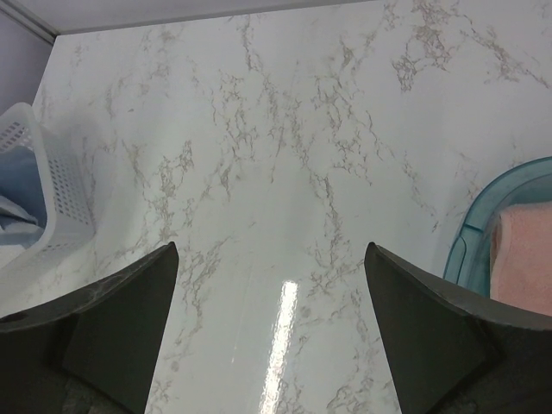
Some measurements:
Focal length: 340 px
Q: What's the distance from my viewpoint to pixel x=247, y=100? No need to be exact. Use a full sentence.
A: From the viewpoint of this photo, pixel x=247, y=100 is 497 millimeters away.
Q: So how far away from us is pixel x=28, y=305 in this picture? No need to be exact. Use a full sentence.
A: Along the camera's viewing axis, pixel x=28, y=305 is 570 millimeters out.
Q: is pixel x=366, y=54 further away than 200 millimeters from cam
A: Yes
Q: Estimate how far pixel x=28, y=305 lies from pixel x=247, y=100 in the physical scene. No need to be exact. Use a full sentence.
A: As the crow flies, pixel x=247, y=100 to pixel x=28, y=305 is 505 millimeters.
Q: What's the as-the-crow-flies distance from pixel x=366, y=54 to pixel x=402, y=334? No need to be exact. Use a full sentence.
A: In the real scene, pixel x=366, y=54 and pixel x=402, y=334 are separated by 419 millimeters, point to point.
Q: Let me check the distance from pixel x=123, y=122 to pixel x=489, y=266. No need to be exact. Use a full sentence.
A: The segment joining pixel x=123, y=122 and pixel x=489, y=266 has a length of 578 millimeters.
